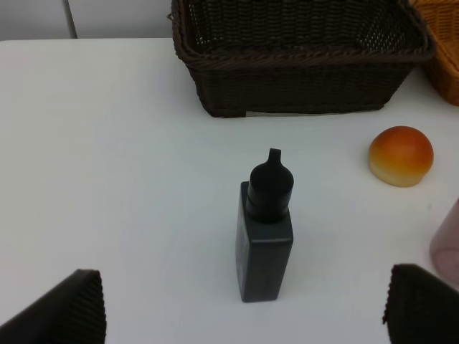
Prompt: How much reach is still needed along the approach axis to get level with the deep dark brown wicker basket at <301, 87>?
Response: 39.1 centimetres.

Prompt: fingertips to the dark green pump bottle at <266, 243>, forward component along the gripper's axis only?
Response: Looks like 14.9 centimetres.

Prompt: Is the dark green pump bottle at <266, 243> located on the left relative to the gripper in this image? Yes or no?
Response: no

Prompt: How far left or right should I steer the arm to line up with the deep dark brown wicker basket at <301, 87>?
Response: Around 7.6 centimetres right.

